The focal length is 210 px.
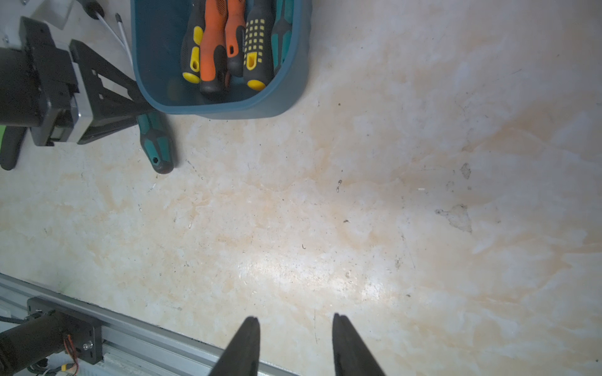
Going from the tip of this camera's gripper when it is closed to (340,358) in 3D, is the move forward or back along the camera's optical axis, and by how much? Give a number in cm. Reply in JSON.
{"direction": "back", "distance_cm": 2.0}

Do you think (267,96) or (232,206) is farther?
(232,206)

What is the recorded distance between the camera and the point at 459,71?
0.171 m

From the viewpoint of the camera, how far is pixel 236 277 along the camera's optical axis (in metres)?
0.254

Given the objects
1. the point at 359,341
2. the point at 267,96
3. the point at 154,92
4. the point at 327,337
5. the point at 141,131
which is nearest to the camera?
the point at 359,341

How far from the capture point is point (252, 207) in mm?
241

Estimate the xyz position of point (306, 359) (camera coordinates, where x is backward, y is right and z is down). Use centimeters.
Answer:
(-23.2, 1.0, 16.5)

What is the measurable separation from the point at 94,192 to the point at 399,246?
1.427ft

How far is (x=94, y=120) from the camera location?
18.9 centimetres

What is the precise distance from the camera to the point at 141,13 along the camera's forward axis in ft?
0.621

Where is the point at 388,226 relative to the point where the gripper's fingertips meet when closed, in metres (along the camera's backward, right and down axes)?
(-0.101, 0.085, -0.027)

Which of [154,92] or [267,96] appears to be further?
[154,92]

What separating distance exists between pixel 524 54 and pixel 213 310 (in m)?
0.379

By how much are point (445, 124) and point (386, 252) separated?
11.5cm

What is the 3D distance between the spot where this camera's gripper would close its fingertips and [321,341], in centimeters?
16.1

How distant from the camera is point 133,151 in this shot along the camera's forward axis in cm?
29.6

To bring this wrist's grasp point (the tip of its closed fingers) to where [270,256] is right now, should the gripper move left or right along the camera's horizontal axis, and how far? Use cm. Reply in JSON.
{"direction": "left", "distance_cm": 3.1}

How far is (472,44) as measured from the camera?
6.58 inches

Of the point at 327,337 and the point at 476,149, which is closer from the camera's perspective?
the point at 476,149

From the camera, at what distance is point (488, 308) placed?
0.176 m

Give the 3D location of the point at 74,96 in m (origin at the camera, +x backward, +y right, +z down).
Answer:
(-0.175, -0.184, -0.080)

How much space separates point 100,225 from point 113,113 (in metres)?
0.215

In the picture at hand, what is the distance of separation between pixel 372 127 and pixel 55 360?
641mm

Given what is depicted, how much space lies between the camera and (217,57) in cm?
21.1

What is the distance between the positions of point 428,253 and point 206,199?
245 millimetres

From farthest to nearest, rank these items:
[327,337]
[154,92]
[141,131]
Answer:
[141,131]
[327,337]
[154,92]

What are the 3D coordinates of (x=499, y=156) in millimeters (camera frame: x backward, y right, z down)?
(-167, 161, -32)
